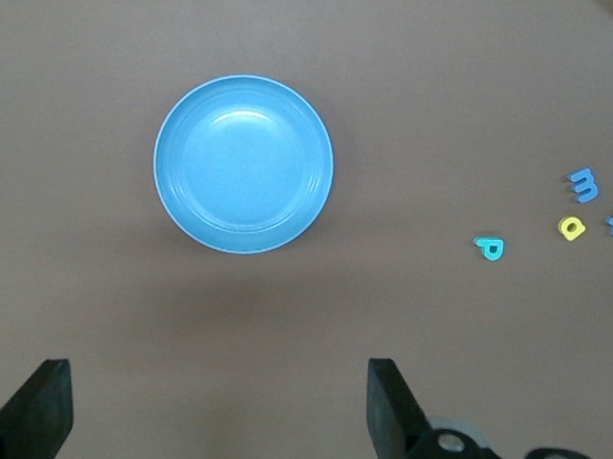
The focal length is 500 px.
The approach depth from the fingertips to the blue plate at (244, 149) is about 40.9 cm.
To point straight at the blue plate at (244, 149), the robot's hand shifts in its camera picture up.
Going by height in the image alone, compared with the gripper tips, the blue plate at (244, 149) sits higher.
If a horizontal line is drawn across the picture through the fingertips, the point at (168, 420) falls below it.
